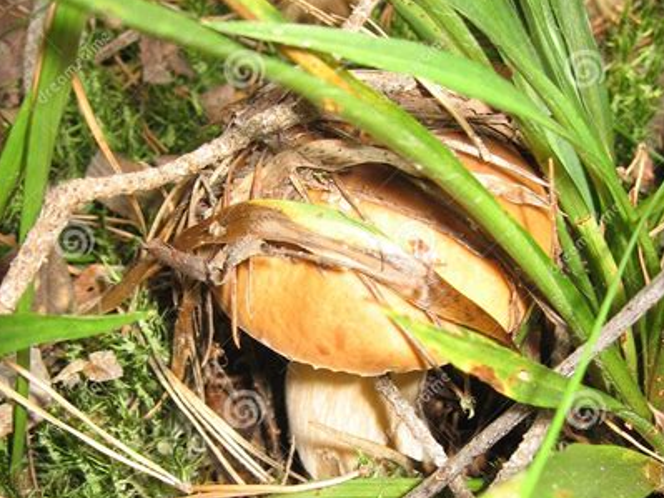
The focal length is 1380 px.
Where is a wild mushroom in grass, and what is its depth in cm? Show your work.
Position in the image: (360, 278)
Endpoints: (267, 345), (523, 162)
Size in pixels = √((523 − 267)² + (345 − 162)²) = 315 px
Physical size ≈ 7.4 cm
Depth = focal length × physical size ÷ size in pixels = 1380 × 7.4 ÷ 315 = 32.4 cm
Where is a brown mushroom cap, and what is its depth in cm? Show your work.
Position in the image: (366, 303)
Endpoints: (247, 330), (546, 200)
Size in pixels = √((546 − 247)² + (330 − 200)²) = 326 px
Physical size ≈ 7.7 cm
Depth = focal length × physical size ÷ size in pixels = 1380 × 7.7 ÷ 326 = 32.6 cm
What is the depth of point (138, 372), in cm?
39.0
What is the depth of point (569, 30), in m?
0.343
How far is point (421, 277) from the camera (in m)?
0.310
